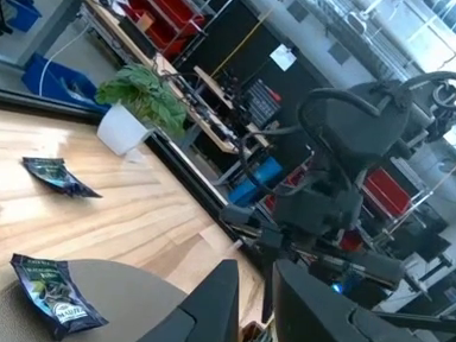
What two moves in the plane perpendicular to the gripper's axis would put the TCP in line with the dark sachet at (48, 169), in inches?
8.1 in to the left / 1.8 in down.
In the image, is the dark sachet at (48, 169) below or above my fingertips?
Above.
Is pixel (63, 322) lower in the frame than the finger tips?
Yes.
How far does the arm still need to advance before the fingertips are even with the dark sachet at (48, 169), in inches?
Approximately 12.7 in.
